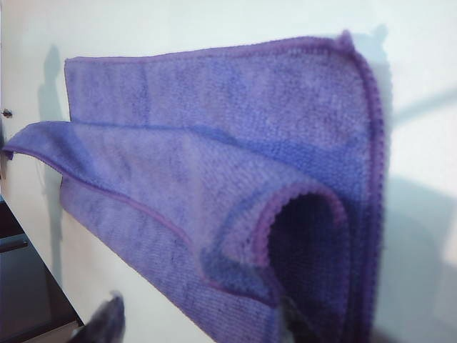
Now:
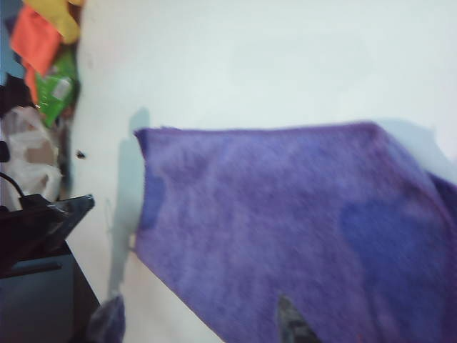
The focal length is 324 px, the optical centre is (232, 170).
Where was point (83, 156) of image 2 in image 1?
[10, 114]
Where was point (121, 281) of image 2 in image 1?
[60, 239]
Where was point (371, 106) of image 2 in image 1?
out of view
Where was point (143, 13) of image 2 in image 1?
out of view
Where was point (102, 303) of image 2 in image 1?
[49, 266]
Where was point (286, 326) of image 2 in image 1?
on the gripper
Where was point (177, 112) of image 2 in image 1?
[81, 40]
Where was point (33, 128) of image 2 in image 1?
out of view
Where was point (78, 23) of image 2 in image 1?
out of view
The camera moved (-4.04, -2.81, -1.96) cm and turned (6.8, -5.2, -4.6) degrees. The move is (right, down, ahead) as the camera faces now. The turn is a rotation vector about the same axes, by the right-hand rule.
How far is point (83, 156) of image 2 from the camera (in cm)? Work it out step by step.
Match in image 1: (10, 114)
Lens distortion: small
Without the rotation = (10, 114) rotated by (-6.8, 5.2, 4.6) degrees = (57, 140)
Shift in x = 57 - 83 = -26 px
Pixels from centre = 57 - 232 = -175 px
Depth = (focal length × move right - pixels from centre × move ahead) / shift = (324 × (-4.04) - (-175) × (-1.96)) / (-26) = (-1308.96 - 343) / (-26) = -1651.96 / (-26) = 63.5 cm
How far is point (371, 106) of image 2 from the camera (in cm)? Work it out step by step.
Match in image 1: out of view, so can't triangulate
Estimated depth ≈ 15.5 cm
